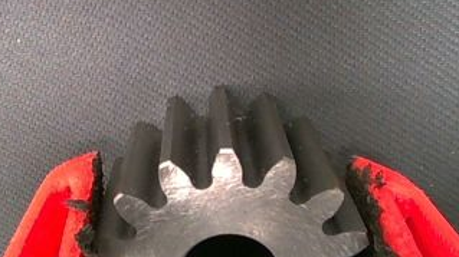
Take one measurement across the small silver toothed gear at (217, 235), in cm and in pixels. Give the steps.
Physical span ≈ 3.7 cm
Edges: (98, 235), (366, 235)
Apparent span = 366 - 98 = 268 px
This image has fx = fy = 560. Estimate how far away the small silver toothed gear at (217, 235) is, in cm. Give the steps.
Distance from the camera = focal length · physical span / apparent span = 560 · 3.7 / 268 = 7.7 cm
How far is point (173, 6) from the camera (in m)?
0.098
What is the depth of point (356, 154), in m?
0.105
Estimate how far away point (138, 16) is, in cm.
9.9
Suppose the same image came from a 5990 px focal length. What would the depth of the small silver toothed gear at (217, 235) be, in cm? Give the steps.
Distance from the camera = focal length · physical span / apparent span = 5990 · 3.7 / 268 = 82.7 cm
